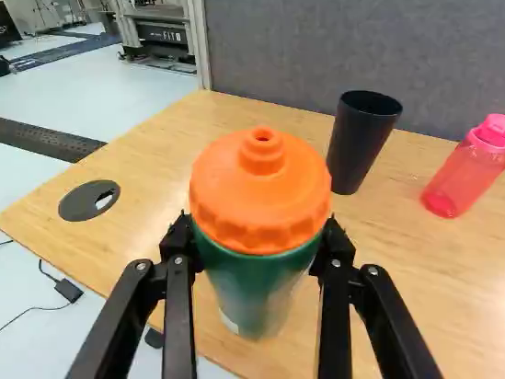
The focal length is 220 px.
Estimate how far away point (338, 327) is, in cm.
9.1
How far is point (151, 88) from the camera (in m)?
2.489
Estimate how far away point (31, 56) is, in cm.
336.6
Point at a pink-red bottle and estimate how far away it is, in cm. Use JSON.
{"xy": [475, 168], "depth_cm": 30.7}
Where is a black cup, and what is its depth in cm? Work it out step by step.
Location: (360, 143)
Edge pixels: (333, 129), (378, 153)
Span in the image = sqrt((378 - 333)**2 + (153 - 129)**2) = 51 px
True span ~ 7.7 cm
Depth = focal length * true span / span in the image = 220 * 7.7 / 51 = 33.2 cm
